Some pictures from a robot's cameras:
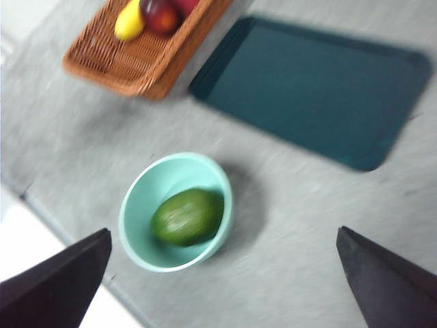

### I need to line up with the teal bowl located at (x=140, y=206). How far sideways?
0.091 m left

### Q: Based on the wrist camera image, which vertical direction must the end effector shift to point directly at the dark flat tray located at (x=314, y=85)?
up

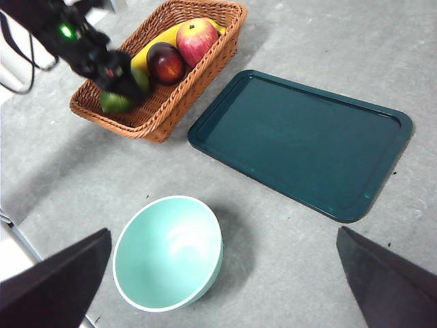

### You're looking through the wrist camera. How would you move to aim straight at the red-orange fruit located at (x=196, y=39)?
0.043 m left / 0.077 m up

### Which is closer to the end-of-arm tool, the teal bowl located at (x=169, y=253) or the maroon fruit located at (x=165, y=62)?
the teal bowl

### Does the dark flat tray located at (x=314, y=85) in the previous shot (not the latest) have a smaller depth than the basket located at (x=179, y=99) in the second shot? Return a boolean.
true

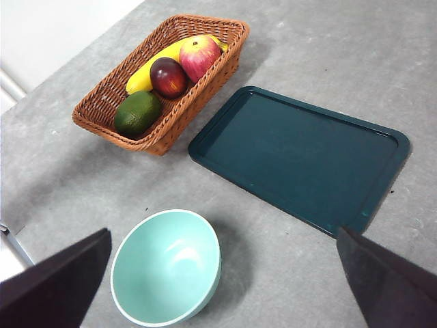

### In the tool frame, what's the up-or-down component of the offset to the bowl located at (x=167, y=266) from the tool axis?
0.178 m down

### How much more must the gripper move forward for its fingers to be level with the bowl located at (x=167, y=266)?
0.196 m

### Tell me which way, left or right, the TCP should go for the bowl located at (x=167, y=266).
left

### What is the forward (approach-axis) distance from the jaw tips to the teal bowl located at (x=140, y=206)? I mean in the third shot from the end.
0.190 m

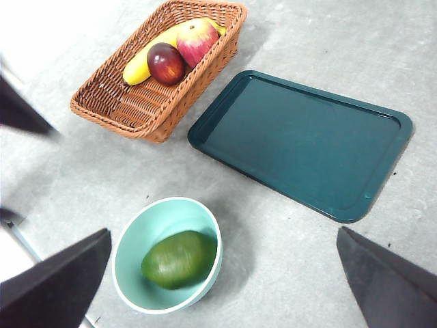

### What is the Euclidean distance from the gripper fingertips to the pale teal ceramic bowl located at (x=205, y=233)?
0.235 m

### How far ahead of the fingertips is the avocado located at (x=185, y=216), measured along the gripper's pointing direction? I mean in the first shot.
0.153 m

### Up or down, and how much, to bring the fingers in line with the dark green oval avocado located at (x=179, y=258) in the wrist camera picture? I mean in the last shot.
0.128 m down

